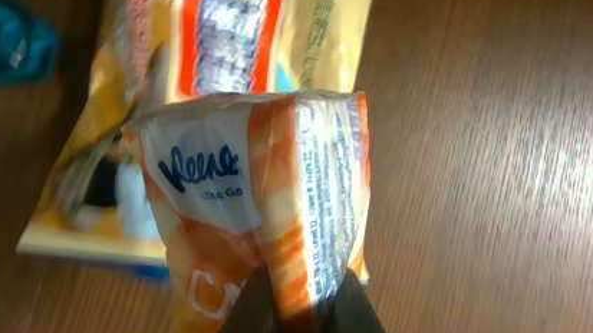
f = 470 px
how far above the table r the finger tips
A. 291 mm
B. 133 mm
B. 133 mm
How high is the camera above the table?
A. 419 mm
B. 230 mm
B. 230 mm
